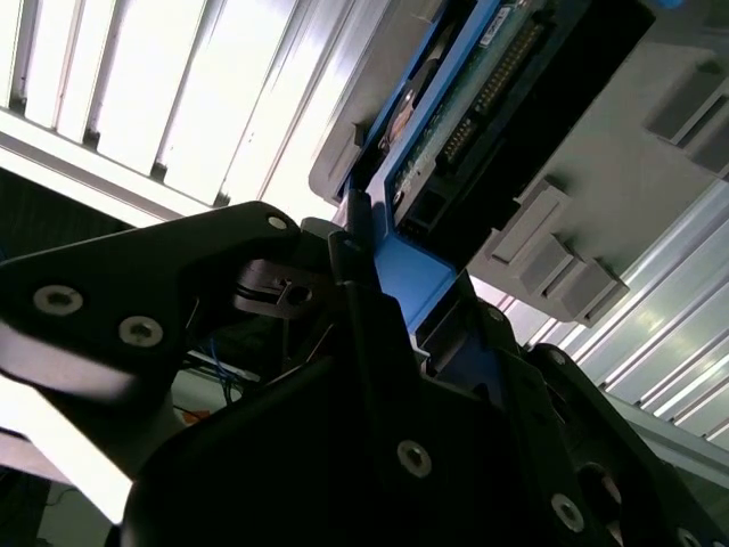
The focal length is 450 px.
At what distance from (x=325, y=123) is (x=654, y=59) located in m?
0.174

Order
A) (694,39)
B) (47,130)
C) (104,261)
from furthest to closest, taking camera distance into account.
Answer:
1. (47,130)
2. (694,39)
3. (104,261)

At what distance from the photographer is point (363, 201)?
145 millimetres

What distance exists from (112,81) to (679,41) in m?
0.295

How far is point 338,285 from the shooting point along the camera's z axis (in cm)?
9.7

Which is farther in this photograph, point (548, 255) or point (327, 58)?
point (548, 255)

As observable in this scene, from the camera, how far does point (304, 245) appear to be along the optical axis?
0.114m

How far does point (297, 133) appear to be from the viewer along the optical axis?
255mm

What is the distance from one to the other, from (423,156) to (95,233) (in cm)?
128.6

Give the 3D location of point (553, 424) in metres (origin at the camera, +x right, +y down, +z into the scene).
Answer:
(0.035, 0.028, 0.083)

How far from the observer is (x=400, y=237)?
0.115m

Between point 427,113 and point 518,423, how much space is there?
3.48 inches

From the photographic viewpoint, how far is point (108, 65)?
0.237 metres

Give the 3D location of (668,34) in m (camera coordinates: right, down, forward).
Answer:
(0.152, -0.118, 0.222)

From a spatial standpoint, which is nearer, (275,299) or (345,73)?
(275,299)

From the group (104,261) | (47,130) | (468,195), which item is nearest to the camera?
(104,261)

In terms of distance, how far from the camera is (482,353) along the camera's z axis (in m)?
0.104

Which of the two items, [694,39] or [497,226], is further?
[694,39]

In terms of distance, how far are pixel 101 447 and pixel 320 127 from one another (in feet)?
0.721

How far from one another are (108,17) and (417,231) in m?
0.215

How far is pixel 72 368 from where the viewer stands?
0.200 ft

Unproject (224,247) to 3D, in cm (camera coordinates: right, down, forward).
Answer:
(-2.8, -0.5, 9.2)

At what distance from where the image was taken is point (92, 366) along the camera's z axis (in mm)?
60
